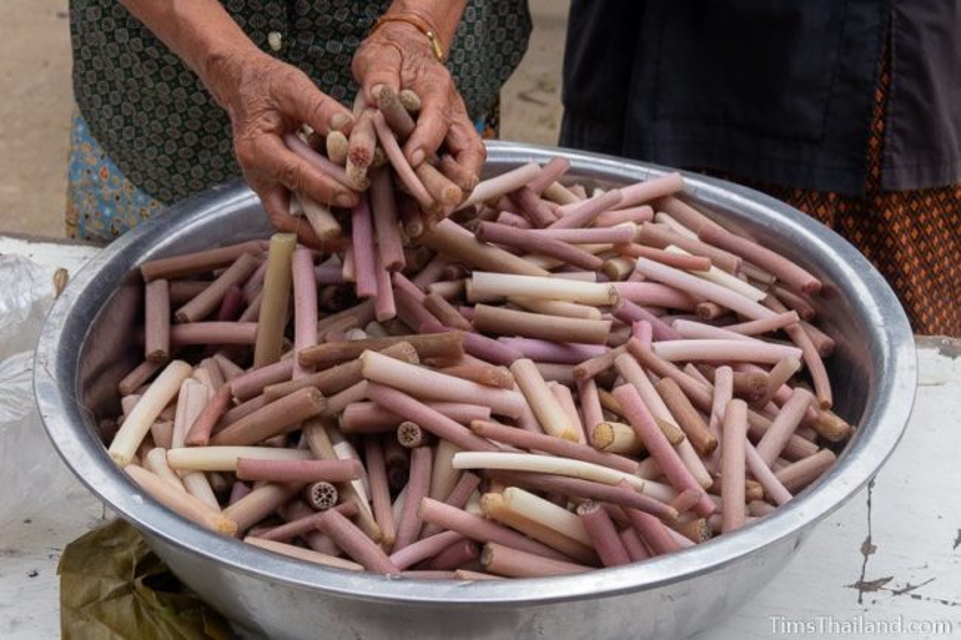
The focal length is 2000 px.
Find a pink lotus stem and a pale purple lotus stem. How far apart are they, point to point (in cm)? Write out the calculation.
Pink lotus stem: pixel (550, 445), depth ≈ 122.3 cm
Pale purple lotus stem: pixel (723, 351), depth ≈ 134.5 cm
Difference in the image plane ≈ 13.3 cm
Depth difference = 134.5 - 122.3 = 12.2 cm
Straight-line distance = √(difference in the image plane² + depth difference²) = √(13.3² + 12.2²) = 18.0 cm
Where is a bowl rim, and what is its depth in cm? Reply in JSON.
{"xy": [501, 591], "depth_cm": 109.6}
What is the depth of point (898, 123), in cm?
167.0
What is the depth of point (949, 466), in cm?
142.5
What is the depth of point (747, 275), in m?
1.45
